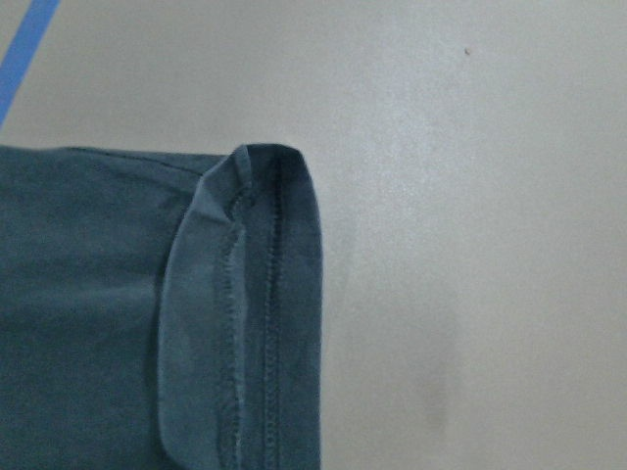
<question>What's the range from the camera to point (568, 111) in inches? Roughly is fine. Digits only.</question>
<answer>9</answer>
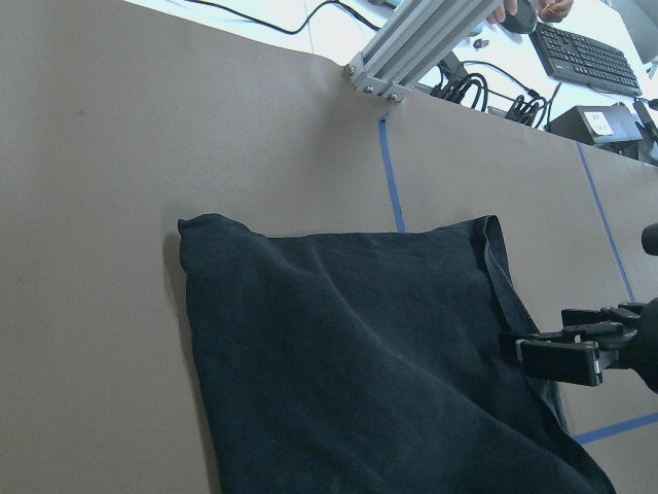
<question>What's the range from the camera to point (555, 60) in inches? Roughly is fine. Digits only.</question>
<answer>41</answer>
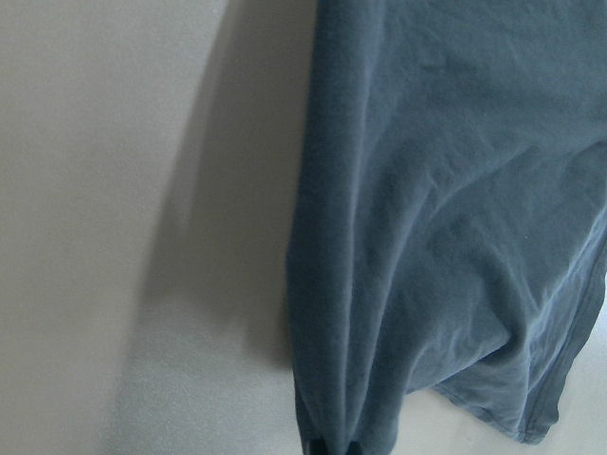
<question>What's the range from the camera to point (266, 369) in inches? Roughly is fine. Digits only.</question>
<answer>8</answer>
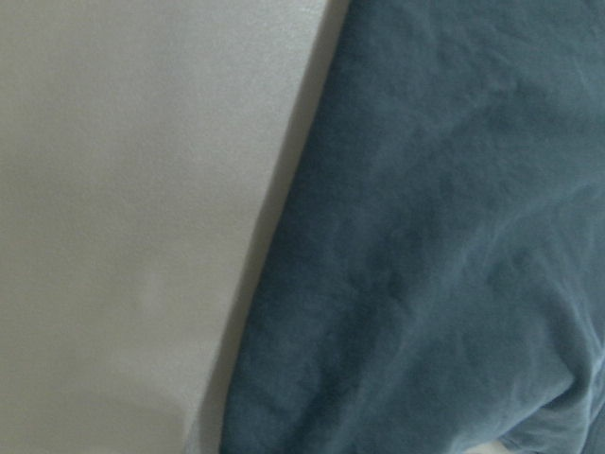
<question>What's the range from the camera to point (149, 353) in inches? Roughly is fine. Digits only.</question>
<answer>5</answer>
